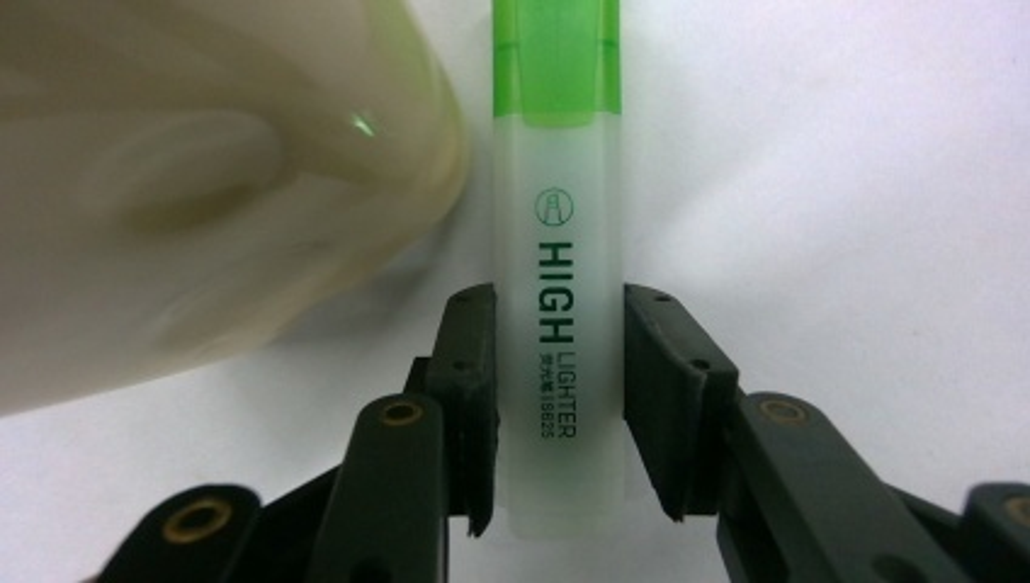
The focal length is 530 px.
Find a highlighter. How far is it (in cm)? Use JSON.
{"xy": [555, 35], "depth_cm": 8.7}
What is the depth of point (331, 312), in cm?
12.8
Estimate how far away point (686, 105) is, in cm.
11.9
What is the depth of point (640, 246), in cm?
12.1
